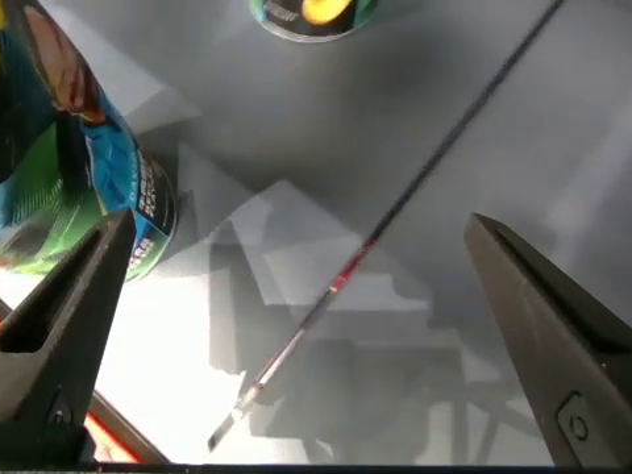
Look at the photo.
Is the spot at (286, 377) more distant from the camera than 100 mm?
yes
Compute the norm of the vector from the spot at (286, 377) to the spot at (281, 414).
15 mm
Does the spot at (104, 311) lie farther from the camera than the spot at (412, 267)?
no
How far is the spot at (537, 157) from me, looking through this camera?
229 mm
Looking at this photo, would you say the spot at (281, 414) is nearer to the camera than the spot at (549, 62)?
yes
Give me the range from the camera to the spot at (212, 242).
202 mm
